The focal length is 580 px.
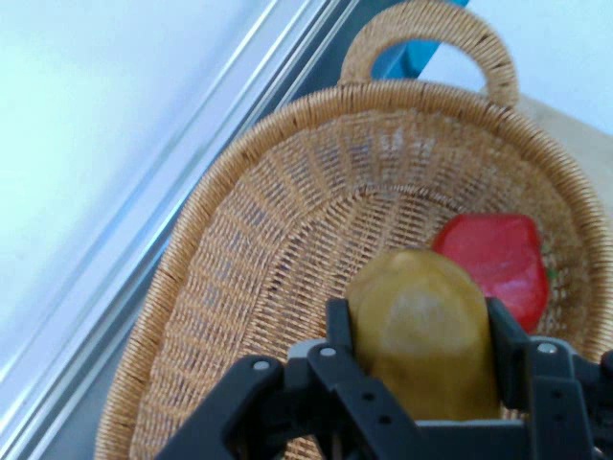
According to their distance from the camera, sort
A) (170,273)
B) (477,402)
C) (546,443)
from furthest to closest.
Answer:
(170,273) → (477,402) → (546,443)

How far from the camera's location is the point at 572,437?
0.311 feet

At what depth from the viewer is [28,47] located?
1.385 feet

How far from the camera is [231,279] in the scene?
0.408 meters

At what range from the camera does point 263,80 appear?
1.630 ft

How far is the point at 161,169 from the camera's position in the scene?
49.4 centimetres

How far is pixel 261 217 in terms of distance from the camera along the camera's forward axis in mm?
413

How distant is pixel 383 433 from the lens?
0.320 ft

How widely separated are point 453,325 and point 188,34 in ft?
1.402

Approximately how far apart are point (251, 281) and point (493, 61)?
0.214 metres

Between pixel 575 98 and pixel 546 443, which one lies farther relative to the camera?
pixel 575 98

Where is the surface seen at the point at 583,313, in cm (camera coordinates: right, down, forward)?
(15.4, 4.7, 32.6)

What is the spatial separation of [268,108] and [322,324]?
0.196 m

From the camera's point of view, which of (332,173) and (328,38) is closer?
(332,173)

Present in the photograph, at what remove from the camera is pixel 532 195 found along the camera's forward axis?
1.201 feet

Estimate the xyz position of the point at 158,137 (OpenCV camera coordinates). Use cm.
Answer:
(-12.9, -8.0, 50.6)

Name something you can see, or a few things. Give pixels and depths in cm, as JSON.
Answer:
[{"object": "red fruit", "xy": [498, 259], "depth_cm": 32.5}, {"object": "potato", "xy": [421, 335], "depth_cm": 15.3}]

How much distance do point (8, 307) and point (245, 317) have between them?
0.684ft
